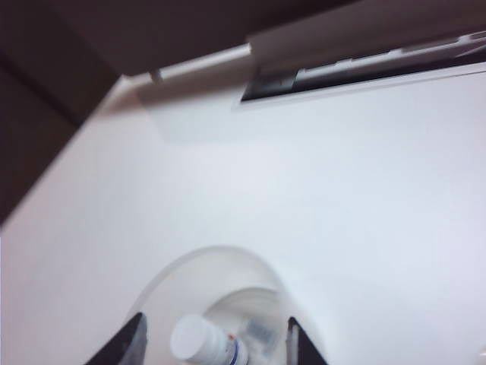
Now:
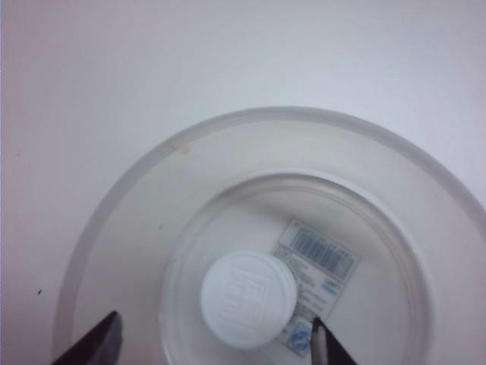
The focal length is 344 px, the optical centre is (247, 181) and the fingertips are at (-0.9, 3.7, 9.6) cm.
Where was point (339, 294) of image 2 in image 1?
[270, 357]
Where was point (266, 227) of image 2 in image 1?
[233, 322]
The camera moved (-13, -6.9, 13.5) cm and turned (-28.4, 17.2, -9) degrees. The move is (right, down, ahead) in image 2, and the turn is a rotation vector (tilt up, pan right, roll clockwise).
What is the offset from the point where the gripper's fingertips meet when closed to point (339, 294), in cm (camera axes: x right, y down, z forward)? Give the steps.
In image 1: (270, 357)
Lens distortion: small
With the camera's turn undone = (270, 357) rotated by (28.4, -17.2, 9) degrees = (154, 168)
Parallax in x = 154 − 339 = -185 px
Pixels from centre = 154 − 247 = -93 px
Depth = (focal length × move right − pixels from centre × move ahead) ÷ parallax = (344 × (-13) − (-93) × 13.5) ÷ (-185) = (-4472 − (-1255.5)) ÷ (-185) = -3216.5 ÷ (-185) = 17.4 cm
Right of the camera = (x − centre x) × depth ÷ focal length = (339 − 247) × 17.4 ÷ 344 = 4.7 cm
Down from the camera = (y − centre y) × depth ÷ focal length = (294 − 181) × 17.4 ÷ 344 = 5.7 cm
From the fingertips = (right, down, depth) − fingertips = (4.7, 5.7, 17.4) − (-0.9, 3.7, 9.6) = (5.6, 2.0, 7.8) cm
Between the fingers? no
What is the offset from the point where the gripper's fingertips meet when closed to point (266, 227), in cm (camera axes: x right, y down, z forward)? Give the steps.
In image 1: (233, 322)
Lens distortion: small
With the camera's turn undone = (233, 322) rotated by (28.4, -17.2, 9) degrees = (119, 134)
Parallax in x = 119 − 266 = -147 px
Pixels from centre = 119 − 247 = -128 px
Depth = (focal length × move right − pixels from centre × move ahead) ÷ parallax = (344 × (-13) − (-128) × 13.5) ÷ (-147) = (-4472 − (-1728)) ÷ (-147) = -2744 ÷ (-147) = 18.7 cm
Right of the camera = (x − centre x) × depth ÷ focal length = (266 − 247) × 18.7 ÷ 344 = 1.0 cm
Down from the camera = (y − centre y) × depth ÷ focal length = (227 − 181) × 18.7 ÷ 344 = 2.5 cm
From the fingertips = (right, down, depth) − fingertips = (1.0, 2.5, 18.7) − (-0.9, 3.7, 9.6) = (1.9, -1.2, 9.1) cm
Between the fingers? no
